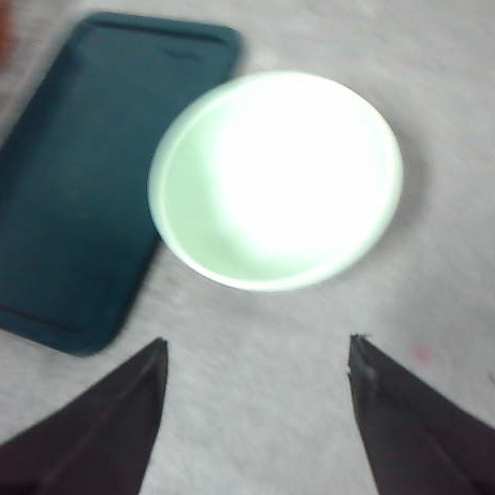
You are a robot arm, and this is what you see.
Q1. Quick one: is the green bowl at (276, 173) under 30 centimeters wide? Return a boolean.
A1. true

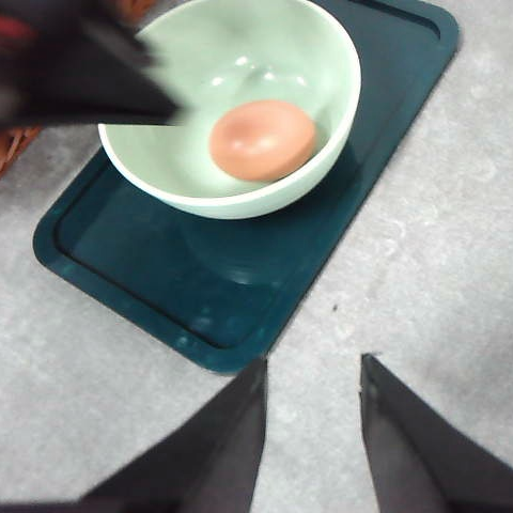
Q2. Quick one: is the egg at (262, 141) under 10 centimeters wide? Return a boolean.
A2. true

